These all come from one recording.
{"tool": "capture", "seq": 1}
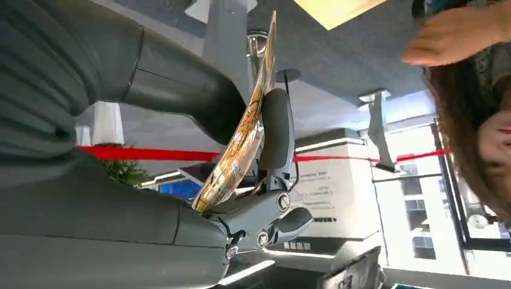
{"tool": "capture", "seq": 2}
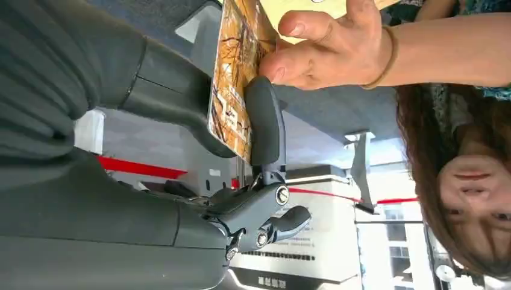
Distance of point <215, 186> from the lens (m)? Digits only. 1.23
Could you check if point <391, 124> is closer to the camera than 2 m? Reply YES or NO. NO
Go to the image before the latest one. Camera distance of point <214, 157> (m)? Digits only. 1.33
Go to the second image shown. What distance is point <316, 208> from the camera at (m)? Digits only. 6.05
